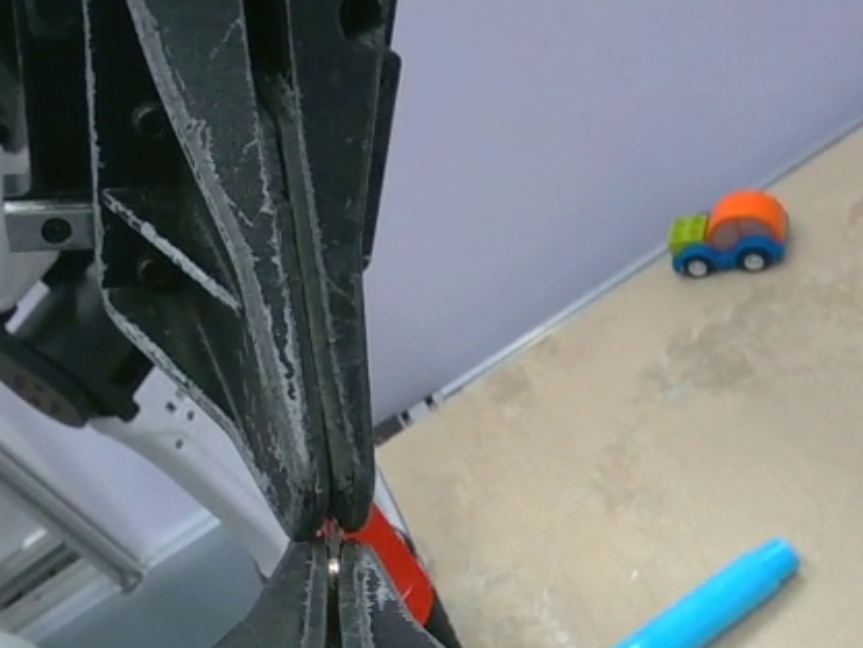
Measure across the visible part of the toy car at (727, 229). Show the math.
Physical size ≈ 6.1 cm
Edges: (725, 198), (731, 268)
Apparent size = √((731 − 725)² + (268 − 198)²) = 70 px
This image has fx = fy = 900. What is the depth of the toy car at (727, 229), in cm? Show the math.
Distance = focal length × physical size / apparent size = 900 × 6.1 / 70 = 78.4 cm
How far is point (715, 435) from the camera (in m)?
0.711
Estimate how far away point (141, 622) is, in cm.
93.5
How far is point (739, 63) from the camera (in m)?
0.834
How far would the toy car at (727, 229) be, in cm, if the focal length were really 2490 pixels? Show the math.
Distance = focal length × physical size / apparent size = 2490 × 6.1 / 70 = 217.0 cm
